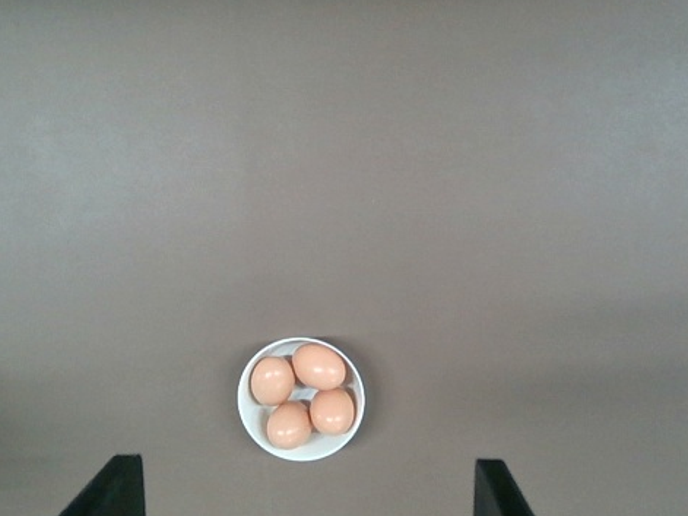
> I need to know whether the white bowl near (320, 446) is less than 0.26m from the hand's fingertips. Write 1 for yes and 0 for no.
0
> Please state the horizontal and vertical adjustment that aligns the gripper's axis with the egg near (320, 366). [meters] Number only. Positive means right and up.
-0.014, -0.075
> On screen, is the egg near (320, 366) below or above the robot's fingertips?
above
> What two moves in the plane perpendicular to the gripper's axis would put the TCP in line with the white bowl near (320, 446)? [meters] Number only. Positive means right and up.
-0.015, -0.155
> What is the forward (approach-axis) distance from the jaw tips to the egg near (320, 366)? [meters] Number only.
0.355
